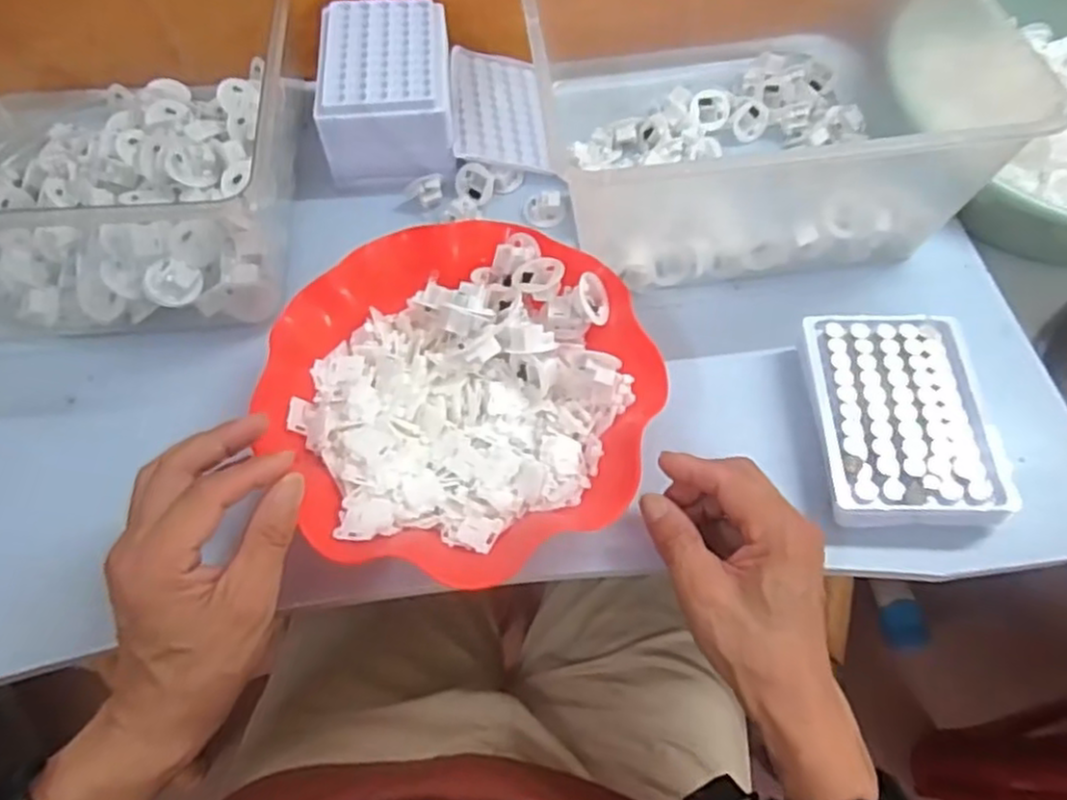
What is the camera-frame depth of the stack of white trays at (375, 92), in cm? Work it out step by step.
Edge pixels: (382, 0), (382, 188)
True size parallel to the image plane ≈ 15.3 cm
Apparent size = 188 − 0 = 188 px
Focal length ≈ 720 px
Distance = focal length × true size / apparent size = 720 × 15.3 / 188 = 58.6 cm
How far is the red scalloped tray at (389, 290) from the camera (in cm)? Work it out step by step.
Edge pixels: (250, 404), (666, 404)
True size parallel to the image plane ≈ 24.5 cm
Apparent size = 666 − 250 = 416 px
Distance = focal length × true size / apparent size = 720 × 24.5 / 416 = 42.4 cm
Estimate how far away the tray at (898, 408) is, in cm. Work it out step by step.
Edge pixels: (804, 320), (1019, 508)
True size parallel to the image plane ≈ 17.5 cm
Apparent size = √((1019 − 804)² + (508 − 320)²) = 286 px
Distance = focal length × true size / apparent size = 720 × 17.5 / 286 = 44.1 cm
